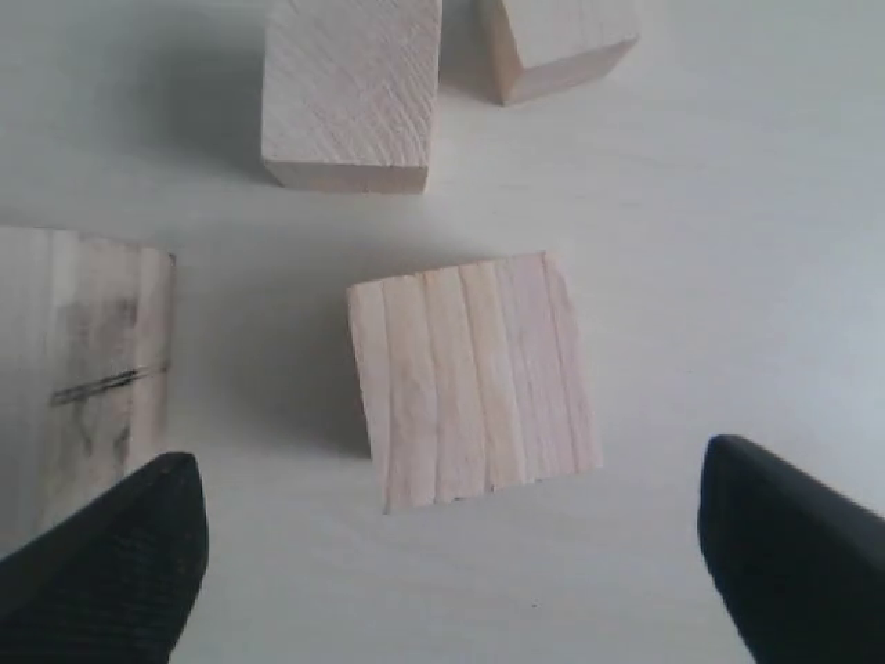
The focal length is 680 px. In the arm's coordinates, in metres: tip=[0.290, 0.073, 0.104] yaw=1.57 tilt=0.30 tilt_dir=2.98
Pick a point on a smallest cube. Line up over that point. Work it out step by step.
Smallest cube: pixel (472, 363)
Spot straight below the gripper: (431, 422)
Gap right in the picture ~ 0.011 m
Gap up in the picture ~ 0.015 m
Picture right, in the arm's axes = (cos(yaw), sin(yaw)) = (cos(1.57), sin(1.57)) = (0.001, 1.000)
Picture up, in the arm's axes = (-sin(yaw), cos(yaw)) = (-1.000, 0.001)
Move = gap right * picture right + gap up * picture up = 0.011 * (0.001, 1.000) + 0.015 * (-1.000, 0.001) = (-0.015, 0.011) m
Target = tip + move = (0.290, 0.073) + (-0.015, 0.011) = (0.275, 0.084) m
Distance to move = sqrt((-0.015)**2 + 0.011**2) = 0.019 m
Lined up before moving (within 0.02 m)? 0.019 < 0.02, so yes
